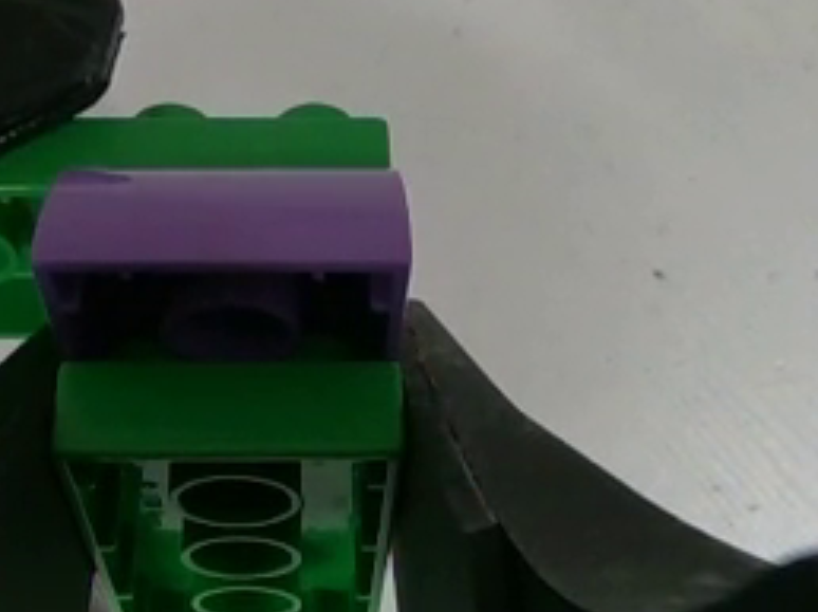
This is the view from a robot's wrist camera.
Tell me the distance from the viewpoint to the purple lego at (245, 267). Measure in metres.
Roughly 0.108 metres.

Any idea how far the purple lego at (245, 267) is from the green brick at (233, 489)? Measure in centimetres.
Approximately 3.2 centimetres.

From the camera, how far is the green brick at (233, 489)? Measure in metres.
Maybe 0.129 metres.

